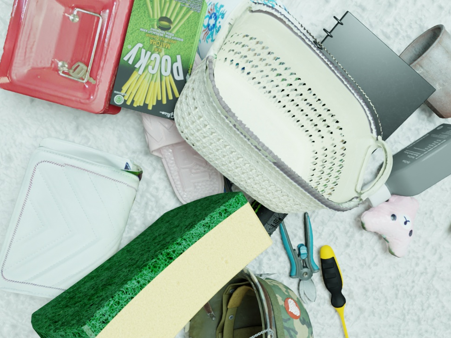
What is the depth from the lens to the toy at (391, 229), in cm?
67.1
